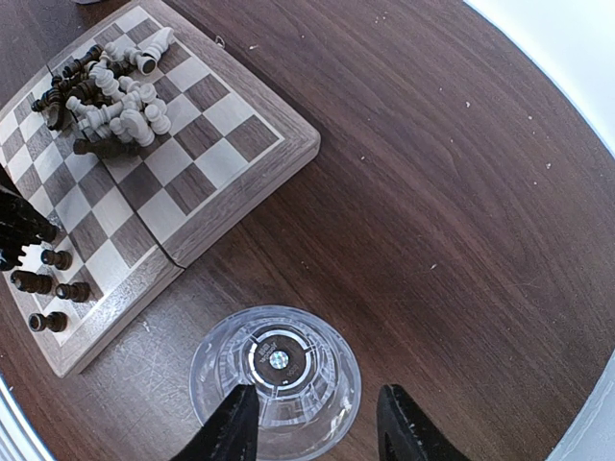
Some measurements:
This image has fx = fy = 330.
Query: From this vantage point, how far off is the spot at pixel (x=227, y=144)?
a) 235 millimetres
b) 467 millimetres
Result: a) 235 millimetres
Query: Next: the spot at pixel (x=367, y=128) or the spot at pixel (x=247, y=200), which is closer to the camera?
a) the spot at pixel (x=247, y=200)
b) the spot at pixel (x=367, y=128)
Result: a) the spot at pixel (x=247, y=200)
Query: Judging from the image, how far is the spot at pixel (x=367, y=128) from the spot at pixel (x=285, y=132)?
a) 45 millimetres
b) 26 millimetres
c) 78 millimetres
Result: c) 78 millimetres
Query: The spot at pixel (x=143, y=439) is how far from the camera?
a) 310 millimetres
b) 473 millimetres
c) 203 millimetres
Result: c) 203 millimetres
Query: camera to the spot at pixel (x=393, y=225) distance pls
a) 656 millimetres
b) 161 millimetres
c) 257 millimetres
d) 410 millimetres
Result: c) 257 millimetres
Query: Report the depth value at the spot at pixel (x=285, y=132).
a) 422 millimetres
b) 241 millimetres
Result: b) 241 millimetres
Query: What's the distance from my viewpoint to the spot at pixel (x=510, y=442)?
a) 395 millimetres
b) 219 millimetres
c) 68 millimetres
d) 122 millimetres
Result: b) 219 millimetres
